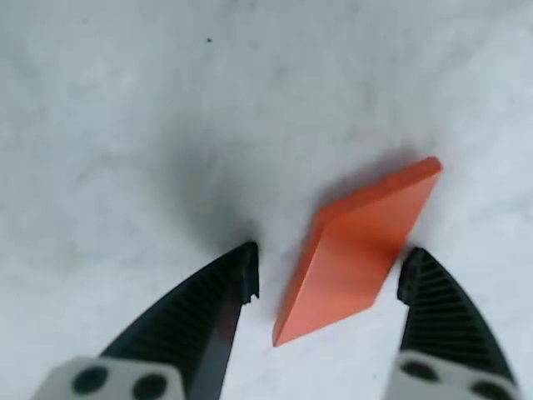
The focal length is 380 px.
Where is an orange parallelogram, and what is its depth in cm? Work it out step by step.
Location: (359, 249)
Endpoints: (309, 229), (390, 268)
Apparent size = √((390 - 309)² + (268 - 229)²) = 90 px
Physical size ≈ 3.3 cm
Depth = focal length × physical size / apparent size = 380 × 3.3 / 90 = 13.9 cm
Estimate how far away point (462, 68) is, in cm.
10.8
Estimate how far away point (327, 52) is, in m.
0.103
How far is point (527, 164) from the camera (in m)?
0.123
